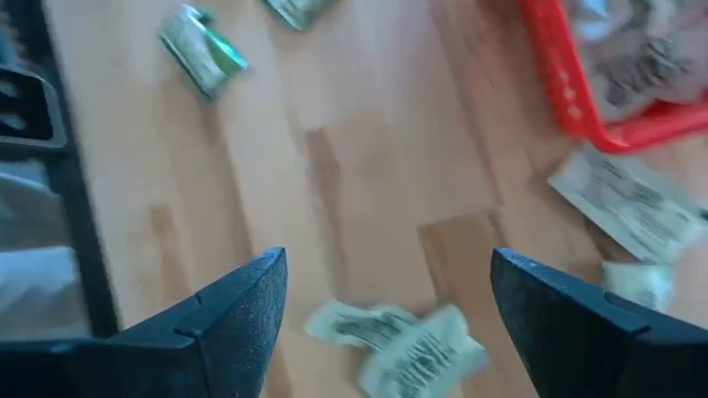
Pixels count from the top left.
Q: If this photo were printed on thin paper, held up to a light and viewed from the back, on which side would the white packet at [639, 209] be: right or left?
A: left
Q: If the image centre were the origin and the x-axis pointed left, would the white packet at [639, 209]'s x value be positive or negative?
A: negative
Q: Does the right side of the frame lie nearer to the red basket at [669, 121] than the left side does?
A: yes
Q: Trimming the image from the top edge downward, which of the cream packet at [639, 282] or the white packet at [639, 209] stays visible longer?
A: the cream packet
Q: Is a leftward sweep from the image centre the one that risks meeting the cream packet at [639, 282]?
A: no
